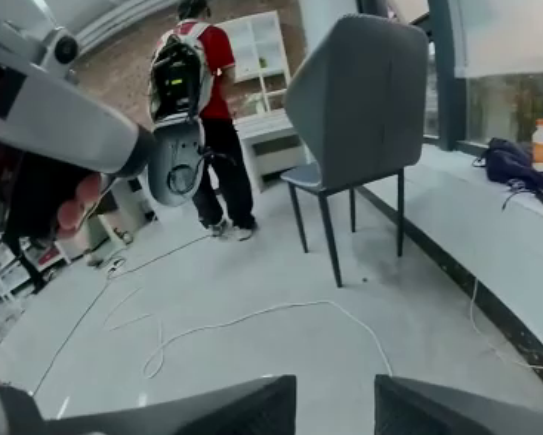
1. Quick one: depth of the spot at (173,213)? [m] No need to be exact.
Estimated at 2.60 m.
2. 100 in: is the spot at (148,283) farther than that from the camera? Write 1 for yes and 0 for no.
0
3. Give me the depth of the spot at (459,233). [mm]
Approximately 561 mm.
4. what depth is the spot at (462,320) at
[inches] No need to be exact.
18 in or so.
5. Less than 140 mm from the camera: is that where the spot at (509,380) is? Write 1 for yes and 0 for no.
0
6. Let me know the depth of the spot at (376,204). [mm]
It's 1351 mm away.
